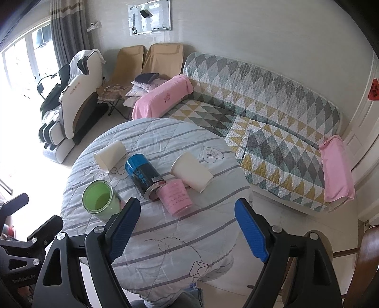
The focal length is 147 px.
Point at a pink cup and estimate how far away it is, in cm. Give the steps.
Position in the image: (175, 196)
Edge pixels: (166, 182), (183, 213)
Apparent size = √((183 − 166)² + (213 − 182)²) = 35 px
Real size ≈ 7.4 cm
Distance = focal length × real size / apparent size = 147 × 7.4 / 35 = 31.1 cm
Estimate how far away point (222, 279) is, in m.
0.72
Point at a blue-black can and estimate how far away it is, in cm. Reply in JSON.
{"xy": [144, 175], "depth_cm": 32.3}
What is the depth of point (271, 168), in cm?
81.9
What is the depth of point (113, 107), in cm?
180.8
